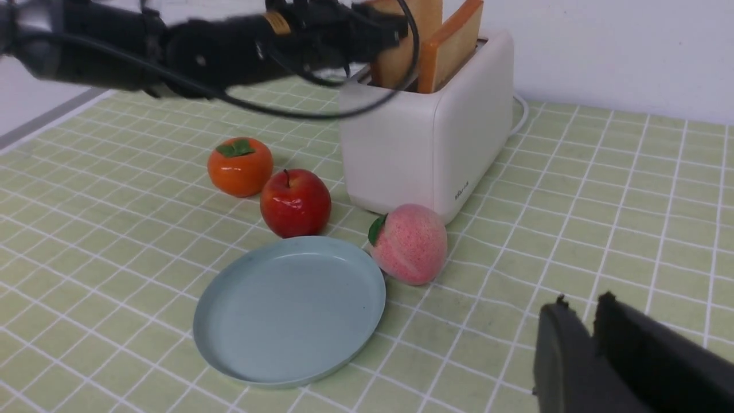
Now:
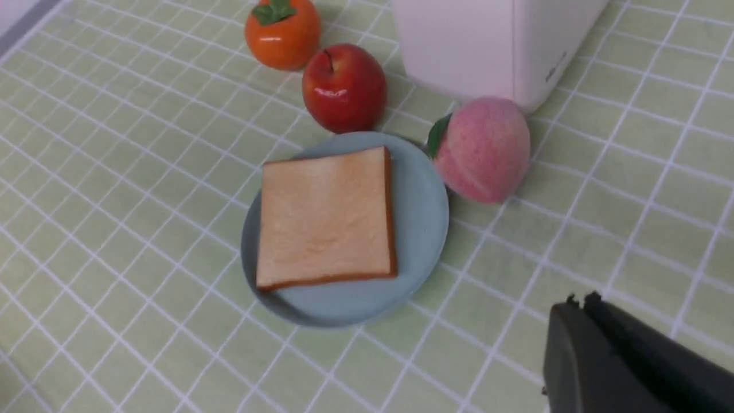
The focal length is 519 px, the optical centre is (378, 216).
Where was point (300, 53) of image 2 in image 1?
[255, 182]
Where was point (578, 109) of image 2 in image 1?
[479, 226]
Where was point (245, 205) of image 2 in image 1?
[195, 297]
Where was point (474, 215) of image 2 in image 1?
[405, 297]
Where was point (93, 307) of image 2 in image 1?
[21, 389]
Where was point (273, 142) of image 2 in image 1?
[225, 248]
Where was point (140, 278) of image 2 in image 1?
[78, 361]
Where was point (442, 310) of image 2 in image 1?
[381, 368]
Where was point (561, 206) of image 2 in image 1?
[473, 289]
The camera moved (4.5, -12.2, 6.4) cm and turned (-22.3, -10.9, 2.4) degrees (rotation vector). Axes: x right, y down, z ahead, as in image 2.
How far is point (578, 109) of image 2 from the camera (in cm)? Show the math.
Same point in image 1: (479, 226)
Lens distortion: small
Without the rotation = (479, 226) rotated by (22.3, 10.9, -2.4) degrees = (596, 1)
Parallax in y = 1 - 109 = -108 px
Pixels from centre = 1 - 216 = -215 px
Depth = (focal length * move down - pixels from centre * move ahead) / parallax = (519 * (-12.2) - (-215) * 6.4) / (-108) = (-6331.8 - (-1376)) / (-108) = -4955.8 / (-108) = 45.9 cm
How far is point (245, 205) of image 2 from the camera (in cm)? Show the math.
Same point in image 1: (195, 297)
Lens distortion: small
Without the rotation = (195, 297) rotated by (22.3, 10.9, -2.4) degrees = (299, 98)
Parallax in y = 98 - 205 = -107 px
Pixels from centre = 98 - 216 = -118 px
Depth = (focal length * move down - pixels from centre * move ahead) / parallax = (519 * (-12.2) - (-118) * 6.4) / (-107) = (-6331.8 - (-755.2)) / (-107) = -5576.6 / (-107) = 52.1 cm
